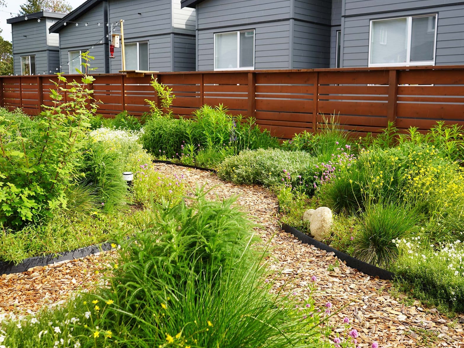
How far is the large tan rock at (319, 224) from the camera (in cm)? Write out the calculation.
Edge pixels: (320, 206), (320, 241)
Real span ≈ 32.5 cm
Span in the image = 241 − 206 = 35 px
Focal length ≈ 450 px
Depth = focal length × real span ÷ span in the image = 450 × 32.5 ÷ 35 = 417.9 cm
